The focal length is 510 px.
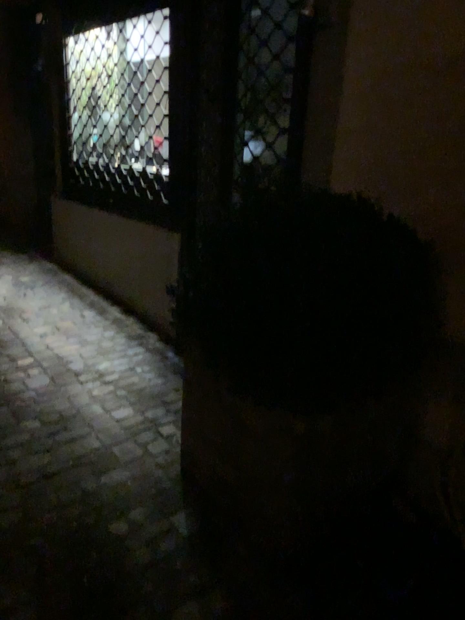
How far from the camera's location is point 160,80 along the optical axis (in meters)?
2.82

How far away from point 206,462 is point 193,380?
1.03 ft

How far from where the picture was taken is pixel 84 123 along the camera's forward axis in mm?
3674

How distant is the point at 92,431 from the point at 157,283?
121 centimetres

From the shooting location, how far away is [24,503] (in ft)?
5.79

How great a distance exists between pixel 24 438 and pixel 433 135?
192 cm

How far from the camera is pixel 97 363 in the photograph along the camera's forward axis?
9.02ft

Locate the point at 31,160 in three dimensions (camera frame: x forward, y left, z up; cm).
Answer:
(425, 166, 119)

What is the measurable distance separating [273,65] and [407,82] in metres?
0.68

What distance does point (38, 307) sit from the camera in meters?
3.33

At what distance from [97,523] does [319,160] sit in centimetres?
159

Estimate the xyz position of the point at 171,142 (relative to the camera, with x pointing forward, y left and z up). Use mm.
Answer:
(2812, 328, 883)

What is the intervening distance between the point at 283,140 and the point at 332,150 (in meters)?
0.23

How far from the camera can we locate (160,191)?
3064 mm

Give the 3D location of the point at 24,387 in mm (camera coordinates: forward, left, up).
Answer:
(2465, 1001, -407)

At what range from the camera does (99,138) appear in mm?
3576

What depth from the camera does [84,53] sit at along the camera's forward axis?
3529 millimetres

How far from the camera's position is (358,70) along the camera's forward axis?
73.7 inches
